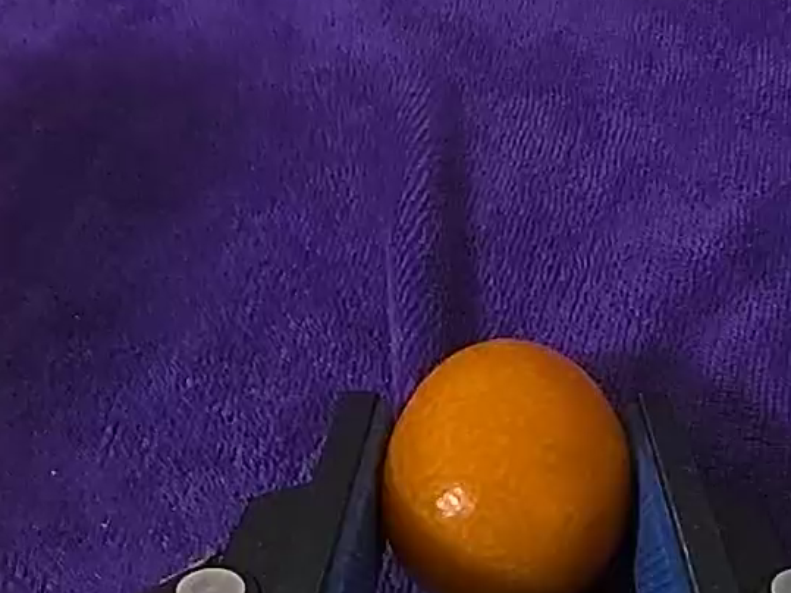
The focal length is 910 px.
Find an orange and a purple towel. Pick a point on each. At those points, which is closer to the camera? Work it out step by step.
Orange: at (508, 452), depth ≈ 10.0 cm
Purple towel: at (134, 141), depth ≈ 18.0 cm
Depths: 10.0 < 18.0
Closer to the camera: orange
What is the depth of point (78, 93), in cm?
19.2
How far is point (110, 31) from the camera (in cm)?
20.6
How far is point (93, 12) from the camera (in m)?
0.213
